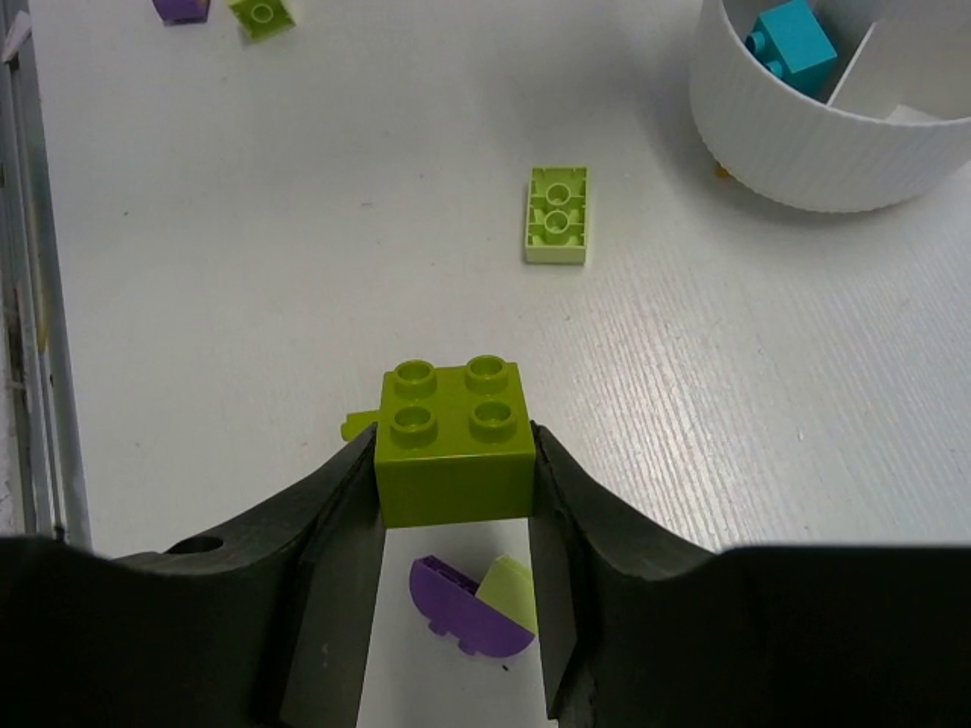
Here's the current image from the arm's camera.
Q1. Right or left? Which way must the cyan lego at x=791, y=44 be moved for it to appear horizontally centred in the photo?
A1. left

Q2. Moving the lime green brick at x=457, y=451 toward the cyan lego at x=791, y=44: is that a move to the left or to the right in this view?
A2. right

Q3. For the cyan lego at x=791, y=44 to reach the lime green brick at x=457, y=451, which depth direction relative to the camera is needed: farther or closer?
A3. closer

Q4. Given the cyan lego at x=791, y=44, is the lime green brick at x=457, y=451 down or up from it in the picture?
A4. down

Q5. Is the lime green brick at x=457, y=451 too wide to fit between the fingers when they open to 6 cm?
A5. No

